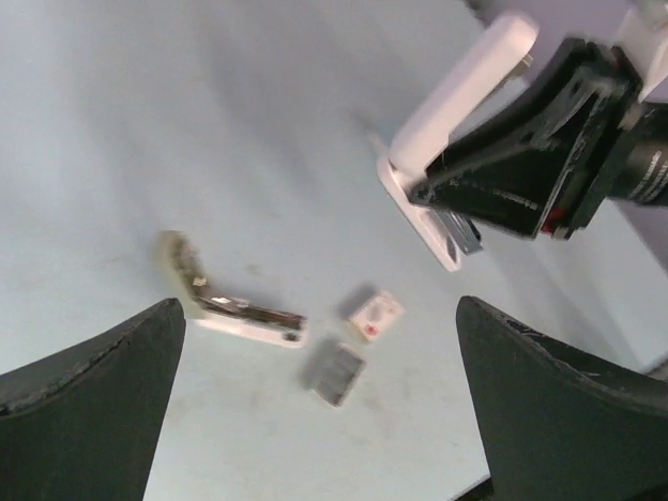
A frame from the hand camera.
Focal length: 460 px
> Tell me the distance from the viewpoint to the surface at column 558, row 469.
Around 8.6 centimetres
> How far off is the surface at column 23, row 154 from whoever took this picture?
Around 42.4 centimetres
> I'd like to know the distance between the surface at column 343, row 185 and the surface at column 558, row 469.
Around 47.5 centimetres
